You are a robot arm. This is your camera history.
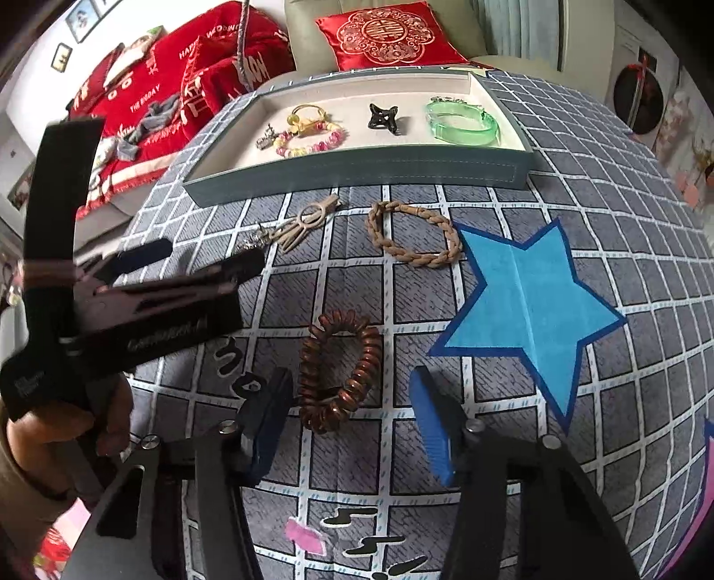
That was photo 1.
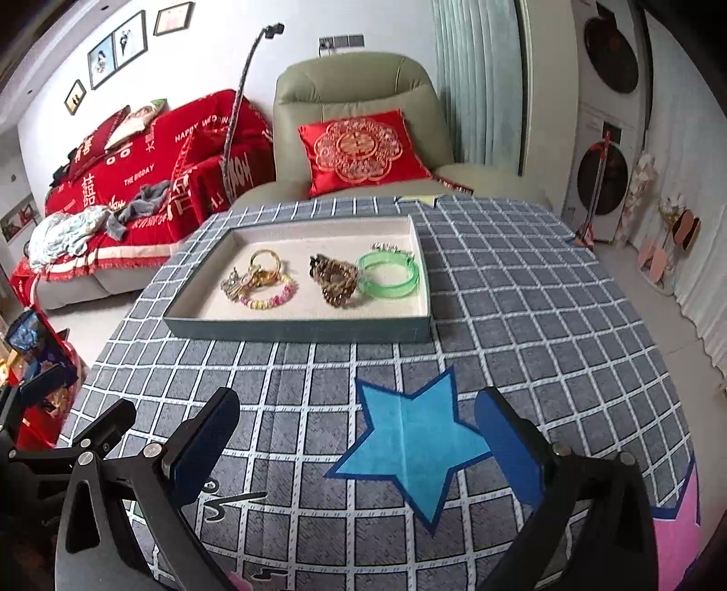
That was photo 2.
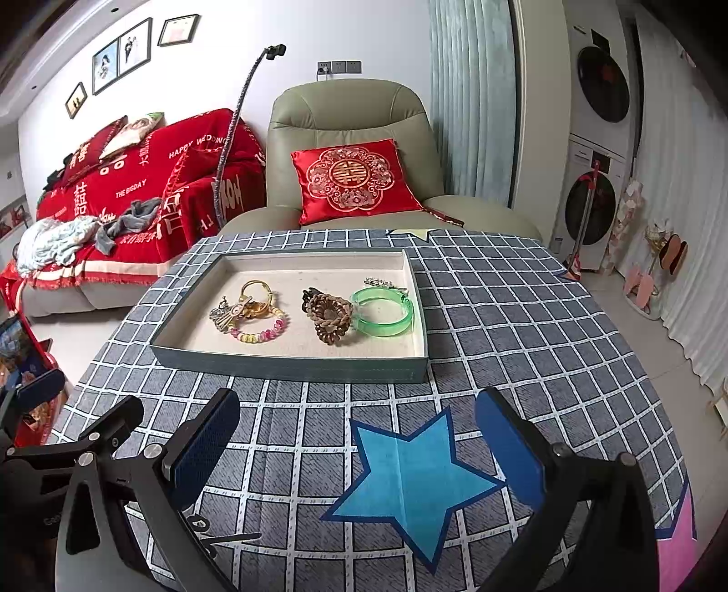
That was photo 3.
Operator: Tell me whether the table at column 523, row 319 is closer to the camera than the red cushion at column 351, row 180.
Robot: Yes
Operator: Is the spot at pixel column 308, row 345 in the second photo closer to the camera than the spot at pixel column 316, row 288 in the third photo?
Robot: Yes
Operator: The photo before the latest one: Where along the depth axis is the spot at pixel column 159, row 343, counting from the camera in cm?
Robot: 28.9
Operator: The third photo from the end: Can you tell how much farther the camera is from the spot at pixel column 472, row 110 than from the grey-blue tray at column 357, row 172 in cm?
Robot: 3.0
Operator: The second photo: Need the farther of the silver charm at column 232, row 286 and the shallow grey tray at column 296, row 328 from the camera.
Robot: silver charm
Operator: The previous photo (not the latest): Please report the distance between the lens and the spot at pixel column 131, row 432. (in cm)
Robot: 19.9
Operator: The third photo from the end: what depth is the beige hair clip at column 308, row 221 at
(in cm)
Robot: 18.4
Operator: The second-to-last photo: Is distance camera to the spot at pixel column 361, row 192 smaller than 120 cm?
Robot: Yes
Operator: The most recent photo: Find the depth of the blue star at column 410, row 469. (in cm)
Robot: 18.5
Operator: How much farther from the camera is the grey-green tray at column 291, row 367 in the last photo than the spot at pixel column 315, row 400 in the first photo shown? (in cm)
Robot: 11.6
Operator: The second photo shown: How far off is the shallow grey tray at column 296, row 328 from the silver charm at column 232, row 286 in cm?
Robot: 13.7
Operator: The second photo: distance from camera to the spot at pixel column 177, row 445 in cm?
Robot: 6.5
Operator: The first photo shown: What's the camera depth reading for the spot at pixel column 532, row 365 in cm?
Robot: 11.5
